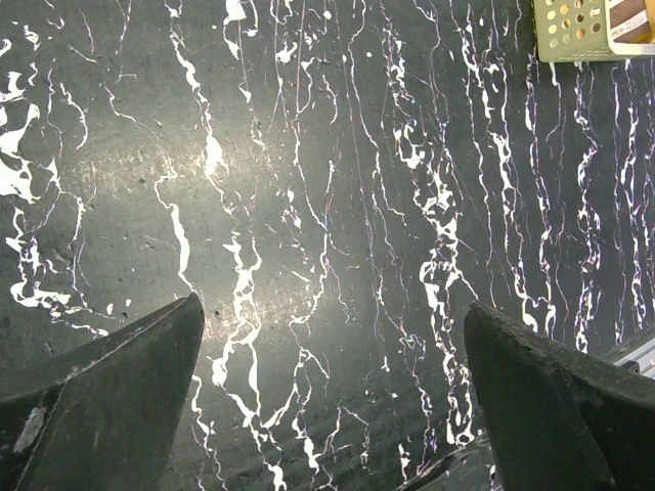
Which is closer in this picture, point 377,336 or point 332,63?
point 332,63

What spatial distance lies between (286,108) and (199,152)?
0.259 feet

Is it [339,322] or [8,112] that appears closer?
[8,112]

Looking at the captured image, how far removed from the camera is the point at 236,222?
33.6 centimetres

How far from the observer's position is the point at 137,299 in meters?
0.30

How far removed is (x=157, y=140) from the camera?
30.4cm

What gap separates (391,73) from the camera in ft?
1.31

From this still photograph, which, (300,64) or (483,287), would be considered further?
(483,287)

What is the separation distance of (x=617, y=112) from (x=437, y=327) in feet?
1.39

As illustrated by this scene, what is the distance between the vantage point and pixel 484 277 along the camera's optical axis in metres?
0.48

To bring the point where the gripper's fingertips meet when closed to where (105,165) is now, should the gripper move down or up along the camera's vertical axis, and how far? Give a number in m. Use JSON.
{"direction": "up", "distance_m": 0.072}

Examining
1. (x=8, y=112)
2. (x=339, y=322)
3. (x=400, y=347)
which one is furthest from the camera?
(x=400, y=347)

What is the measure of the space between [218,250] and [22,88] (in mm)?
155

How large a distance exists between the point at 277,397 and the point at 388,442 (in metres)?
0.14

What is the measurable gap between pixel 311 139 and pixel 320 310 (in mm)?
143

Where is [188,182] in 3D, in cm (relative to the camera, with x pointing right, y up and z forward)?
(-9.8, 4.5, 31.6)

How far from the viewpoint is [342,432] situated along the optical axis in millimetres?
397

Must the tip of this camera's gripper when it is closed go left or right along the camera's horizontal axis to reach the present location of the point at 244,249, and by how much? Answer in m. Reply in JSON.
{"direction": "left", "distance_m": 0.064}

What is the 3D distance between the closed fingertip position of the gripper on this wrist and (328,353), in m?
0.25

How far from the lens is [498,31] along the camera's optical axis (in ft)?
1.54

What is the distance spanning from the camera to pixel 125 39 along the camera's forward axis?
29.1 centimetres

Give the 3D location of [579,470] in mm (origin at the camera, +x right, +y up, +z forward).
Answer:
(44, -39, 75)

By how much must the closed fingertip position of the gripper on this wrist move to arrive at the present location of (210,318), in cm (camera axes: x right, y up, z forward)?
(-8.8, -3.4, 18.1)

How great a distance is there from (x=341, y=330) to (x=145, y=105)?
9.22 inches

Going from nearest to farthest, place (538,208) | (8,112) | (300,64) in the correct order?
(8,112) → (300,64) → (538,208)

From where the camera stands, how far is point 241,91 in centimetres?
33.2

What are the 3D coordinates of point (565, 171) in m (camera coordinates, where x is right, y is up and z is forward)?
(0.297, 0.093, 0.545)
